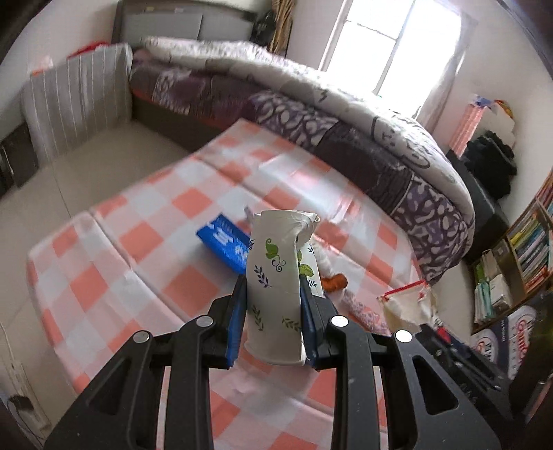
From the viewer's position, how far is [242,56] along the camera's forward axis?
1150mm

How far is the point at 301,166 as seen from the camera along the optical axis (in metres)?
0.495

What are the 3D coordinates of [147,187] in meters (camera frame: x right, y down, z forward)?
(-0.231, -0.078, 0.340)

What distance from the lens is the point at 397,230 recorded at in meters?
0.463

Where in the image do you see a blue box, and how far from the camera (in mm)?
[225,248], 268 mm

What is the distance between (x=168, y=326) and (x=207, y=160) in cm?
34.0

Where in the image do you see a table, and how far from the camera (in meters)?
(103, 277), 0.221 meters

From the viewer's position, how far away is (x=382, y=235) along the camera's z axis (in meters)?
0.416

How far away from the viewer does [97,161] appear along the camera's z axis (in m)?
0.715

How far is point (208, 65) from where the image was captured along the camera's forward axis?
0.679 m

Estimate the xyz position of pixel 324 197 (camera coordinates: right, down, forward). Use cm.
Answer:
(10.9, -6.7, 43.5)

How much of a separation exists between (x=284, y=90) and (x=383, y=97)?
6.809 feet

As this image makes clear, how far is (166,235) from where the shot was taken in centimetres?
29.2

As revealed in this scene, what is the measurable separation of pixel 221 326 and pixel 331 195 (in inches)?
16.51

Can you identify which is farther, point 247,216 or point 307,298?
point 247,216

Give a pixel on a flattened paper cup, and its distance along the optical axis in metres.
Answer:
[276, 277], 0.104 metres

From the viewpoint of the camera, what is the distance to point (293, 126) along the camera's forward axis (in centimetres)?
54.7

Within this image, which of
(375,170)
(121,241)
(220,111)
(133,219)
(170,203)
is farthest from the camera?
(220,111)

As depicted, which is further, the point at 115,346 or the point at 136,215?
the point at 136,215

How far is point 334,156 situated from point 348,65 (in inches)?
90.81
